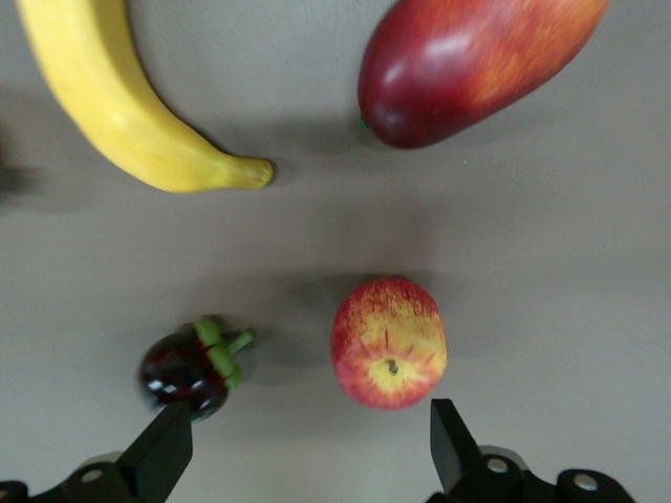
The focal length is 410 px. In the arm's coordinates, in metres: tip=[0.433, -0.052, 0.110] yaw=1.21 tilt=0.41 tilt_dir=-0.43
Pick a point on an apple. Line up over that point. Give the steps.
Apple: at (388, 335)
Spot straight below the gripper: (327, 266)
Gap right in the picture ≈ 0.036 m
Gap up in the picture ≈ -0.009 m
Picture right, in the arm's axes = (cos(yaw), sin(yaw)) = (cos(1.21), sin(1.21)) = (0.353, 0.936)
Picture up, in the arm's axes = (-sin(yaw), cos(yaw)) = (-0.936, 0.353)
Move = gap right × picture right + gap up × picture up = 0.036 × (0.353, 0.936) + (-0.009) × (-0.936, 0.353) = (0.021, 0.031) m
Target = tip + move = (0.433, -0.052) + (0.021, 0.031) = (0.454, -0.021) m
Length of the move = √(0.021² + 0.031²) = 0.037 m
Lined up before the move (within 0.02 m)? 0.037 ≥ 0.02, so no
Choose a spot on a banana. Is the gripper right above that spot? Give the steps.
Banana: at (80, 39)
Spot straight below the gripper: (327, 266)
Gap right in the picture ≈ -0.103 m
Gap up in the picture ≈ 0.134 m
Picture right, in the arm's axes = (cos(yaw), sin(yaw)) = (cos(1.21), sin(1.21)) = (0.353, 0.936)
Picture up, in the arm's axes = (-sin(yaw), cos(yaw)) = (-0.936, 0.353)
Move = gap right × picture right + gap up × picture up = -0.103 × (0.353, 0.936) + 0.134 × (-0.936, 0.353) = (-0.162, -0.049) m
Target = tip + move = (0.433, -0.052) + (-0.162, -0.049) = (0.271, -0.101) m
Length of the move = √((-0.162)² + (-0.049)²) = 0.169 m
Lined up (within 0.02 m)? 0.169 ≥ 0.02, so no
